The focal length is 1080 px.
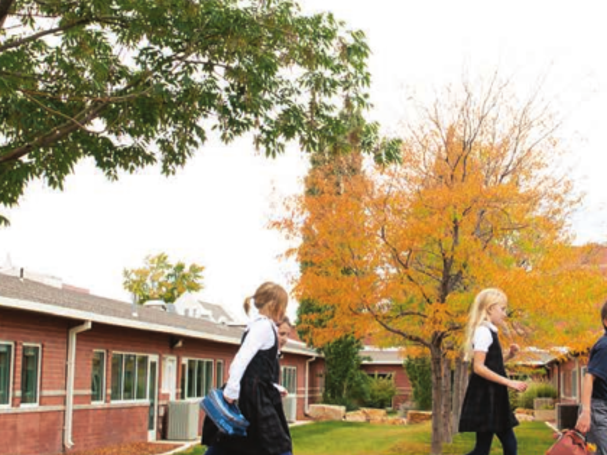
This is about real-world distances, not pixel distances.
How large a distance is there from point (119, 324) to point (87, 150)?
10852mm

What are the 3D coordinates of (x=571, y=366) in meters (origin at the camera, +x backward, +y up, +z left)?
(-35.51, -4.60, -8.89)

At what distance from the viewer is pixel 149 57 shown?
12944mm

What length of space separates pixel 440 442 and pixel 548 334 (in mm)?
3444

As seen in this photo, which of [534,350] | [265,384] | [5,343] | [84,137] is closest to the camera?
[265,384]

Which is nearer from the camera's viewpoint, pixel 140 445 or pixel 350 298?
pixel 350 298

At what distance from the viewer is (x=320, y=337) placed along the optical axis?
2240cm

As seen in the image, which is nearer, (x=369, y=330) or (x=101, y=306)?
(x=369, y=330)

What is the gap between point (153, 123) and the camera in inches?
506

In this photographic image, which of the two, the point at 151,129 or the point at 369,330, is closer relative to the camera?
the point at 151,129

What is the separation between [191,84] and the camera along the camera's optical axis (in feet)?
42.4

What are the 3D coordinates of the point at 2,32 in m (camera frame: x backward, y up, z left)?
(-13.46, 2.39, 3.70)

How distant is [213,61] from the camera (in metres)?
13.0

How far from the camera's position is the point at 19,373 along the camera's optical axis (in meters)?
20.0

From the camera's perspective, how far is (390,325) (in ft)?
72.1

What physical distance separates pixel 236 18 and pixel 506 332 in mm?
11728

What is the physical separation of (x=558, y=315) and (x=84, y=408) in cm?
1005

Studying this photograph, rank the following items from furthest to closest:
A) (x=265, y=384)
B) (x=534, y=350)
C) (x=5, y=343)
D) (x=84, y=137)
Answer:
(x=534, y=350)
(x=5, y=343)
(x=84, y=137)
(x=265, y=384)

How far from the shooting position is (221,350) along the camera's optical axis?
35388mm

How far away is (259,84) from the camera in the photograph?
42.6ft

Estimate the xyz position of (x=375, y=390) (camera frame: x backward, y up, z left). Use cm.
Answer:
(-4875, -739, -324)

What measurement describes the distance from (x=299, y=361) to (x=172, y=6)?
32.4 meters

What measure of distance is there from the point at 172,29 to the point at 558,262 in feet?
33.8
